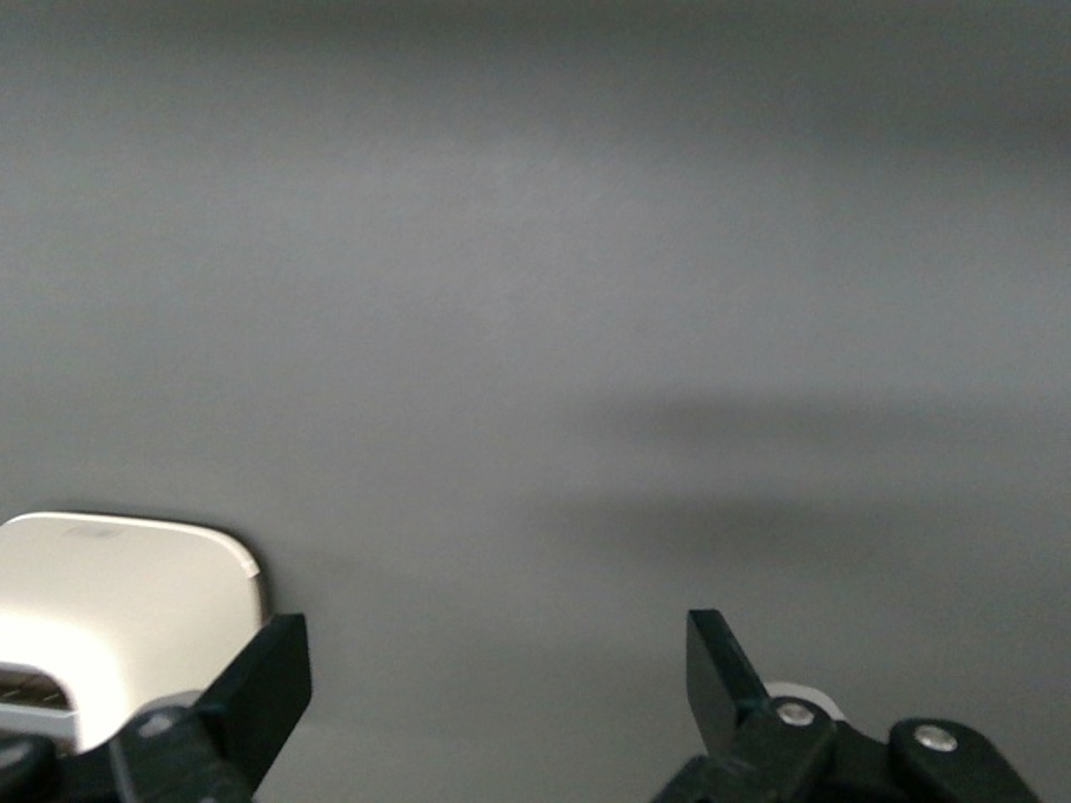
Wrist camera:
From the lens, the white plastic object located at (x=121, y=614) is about 0.39 m away.
